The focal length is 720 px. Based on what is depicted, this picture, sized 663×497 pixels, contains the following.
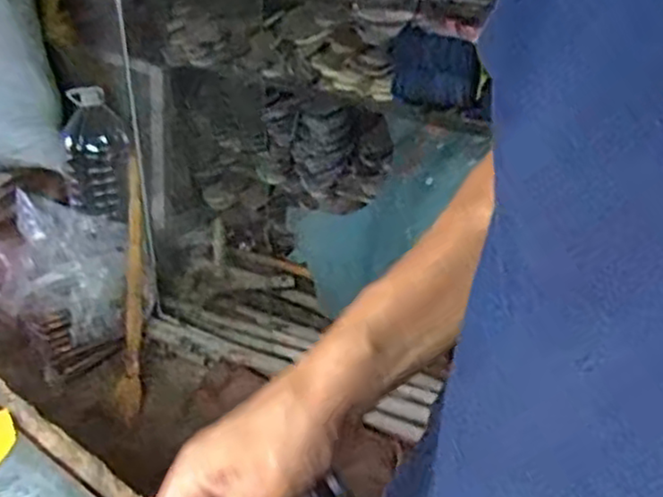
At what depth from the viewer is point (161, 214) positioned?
6.207 ft

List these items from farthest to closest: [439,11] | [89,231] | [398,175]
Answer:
[89,231] → [398,175] → [439,11]

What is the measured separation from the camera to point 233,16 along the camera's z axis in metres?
1.622

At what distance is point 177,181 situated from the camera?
1.893 m

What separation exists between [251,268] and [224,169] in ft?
0.901

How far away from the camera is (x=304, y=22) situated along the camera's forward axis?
5.186ft

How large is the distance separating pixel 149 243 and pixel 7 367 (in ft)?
1.499

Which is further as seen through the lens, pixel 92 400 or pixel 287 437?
pixel 92 400

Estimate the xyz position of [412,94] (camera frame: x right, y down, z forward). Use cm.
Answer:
(17.7, -33.4, 155.6)

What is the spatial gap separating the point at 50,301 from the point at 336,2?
0.975 metres

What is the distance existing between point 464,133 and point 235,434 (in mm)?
1254

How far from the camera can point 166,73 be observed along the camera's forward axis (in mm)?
1772

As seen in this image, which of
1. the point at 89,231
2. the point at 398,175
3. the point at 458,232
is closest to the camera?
the point at 458,232

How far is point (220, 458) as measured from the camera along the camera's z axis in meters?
0.363

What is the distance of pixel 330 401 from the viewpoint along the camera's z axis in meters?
0.368

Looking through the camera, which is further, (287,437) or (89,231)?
(89,231)

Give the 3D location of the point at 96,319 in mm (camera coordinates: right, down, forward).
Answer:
(-593, 179, 1815)

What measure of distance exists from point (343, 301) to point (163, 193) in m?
0.552

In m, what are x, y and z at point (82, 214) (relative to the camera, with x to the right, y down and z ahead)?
(-0.641, -0.089, 1.857)

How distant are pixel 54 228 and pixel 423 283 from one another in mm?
1651

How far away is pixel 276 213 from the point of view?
1.918m

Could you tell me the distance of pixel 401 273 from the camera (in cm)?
40.5

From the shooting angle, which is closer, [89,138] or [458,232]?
[458,232]
